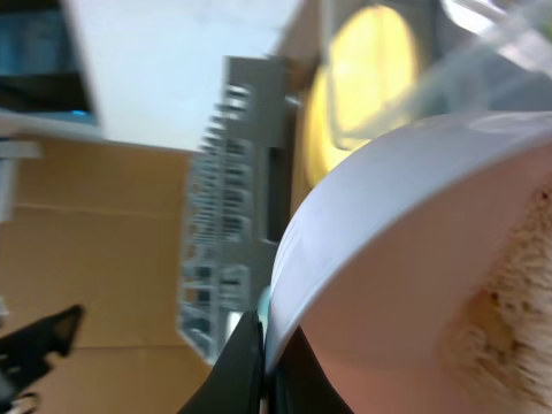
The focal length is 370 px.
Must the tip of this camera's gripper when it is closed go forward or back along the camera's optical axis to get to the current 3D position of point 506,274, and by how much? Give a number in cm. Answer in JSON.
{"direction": "forward", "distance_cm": 4.3}

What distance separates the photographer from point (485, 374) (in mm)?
138

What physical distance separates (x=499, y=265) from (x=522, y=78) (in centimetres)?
11.6

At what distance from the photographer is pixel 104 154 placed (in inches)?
43.93

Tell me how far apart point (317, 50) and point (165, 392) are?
1006 mm

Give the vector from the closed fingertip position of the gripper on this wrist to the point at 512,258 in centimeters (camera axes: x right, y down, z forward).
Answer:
(8.7, -1.6, 3.9)

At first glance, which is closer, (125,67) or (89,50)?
(89,50)

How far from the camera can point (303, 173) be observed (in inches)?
19.14

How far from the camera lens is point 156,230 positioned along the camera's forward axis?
112.8 cm

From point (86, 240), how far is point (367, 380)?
1091 millimetres

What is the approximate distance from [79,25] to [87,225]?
1.957ft

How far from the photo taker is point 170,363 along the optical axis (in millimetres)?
1075

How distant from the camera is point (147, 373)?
1052mm

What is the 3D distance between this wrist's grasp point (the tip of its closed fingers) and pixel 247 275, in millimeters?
428

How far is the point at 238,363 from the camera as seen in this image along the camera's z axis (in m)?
0.066

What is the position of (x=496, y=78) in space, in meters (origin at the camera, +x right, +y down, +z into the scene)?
(0.125, -0.073, 0.214)

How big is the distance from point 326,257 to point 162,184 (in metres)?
1.143

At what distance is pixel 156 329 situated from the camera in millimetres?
1079

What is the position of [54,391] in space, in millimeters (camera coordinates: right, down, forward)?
(-593, 495, 972)

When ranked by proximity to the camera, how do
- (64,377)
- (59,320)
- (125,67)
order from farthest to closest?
(64,377), (125,67), (59,320)

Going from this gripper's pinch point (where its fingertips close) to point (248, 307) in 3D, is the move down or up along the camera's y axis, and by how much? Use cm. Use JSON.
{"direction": "down", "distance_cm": 10.3}

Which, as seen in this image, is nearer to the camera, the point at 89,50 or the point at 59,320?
the point at 59,320

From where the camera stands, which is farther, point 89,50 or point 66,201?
point 66,201

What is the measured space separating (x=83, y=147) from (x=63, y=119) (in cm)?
9.6

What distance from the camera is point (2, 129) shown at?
1.032 meters

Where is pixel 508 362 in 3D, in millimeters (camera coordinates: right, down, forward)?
(83, 56, 135)

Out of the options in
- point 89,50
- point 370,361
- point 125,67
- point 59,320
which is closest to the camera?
point 370,361
